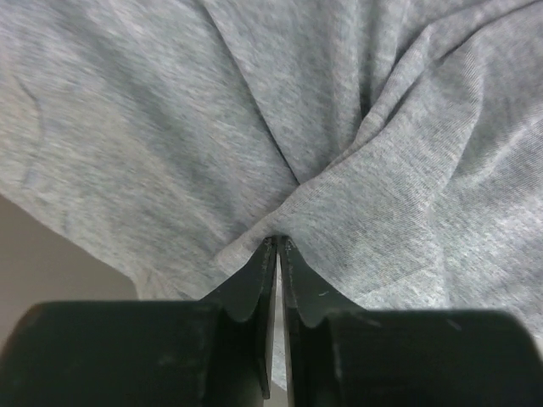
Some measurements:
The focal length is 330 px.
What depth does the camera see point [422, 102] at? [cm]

11.8

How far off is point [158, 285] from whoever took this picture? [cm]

18.7

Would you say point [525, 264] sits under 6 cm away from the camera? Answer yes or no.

No

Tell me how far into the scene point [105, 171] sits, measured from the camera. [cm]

16.5

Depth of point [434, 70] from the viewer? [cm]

11.9

